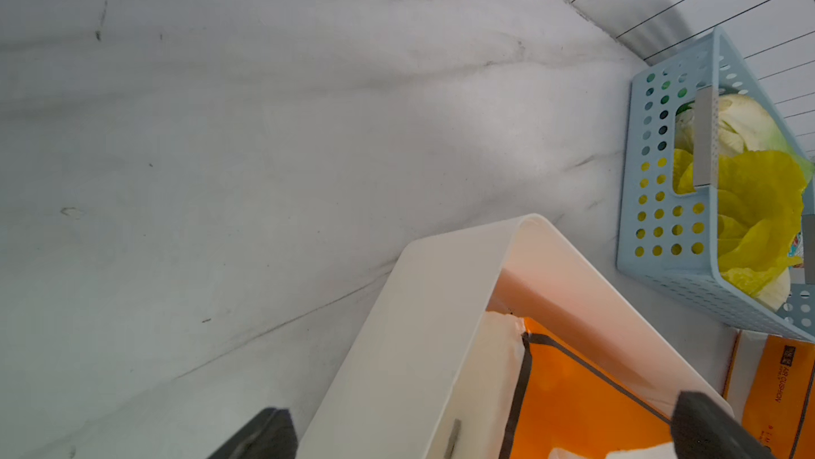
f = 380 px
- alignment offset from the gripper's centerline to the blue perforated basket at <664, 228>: 163 mm to the right and 67 mm down
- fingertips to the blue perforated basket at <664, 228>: 271 mm
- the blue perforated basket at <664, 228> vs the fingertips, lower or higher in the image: higher
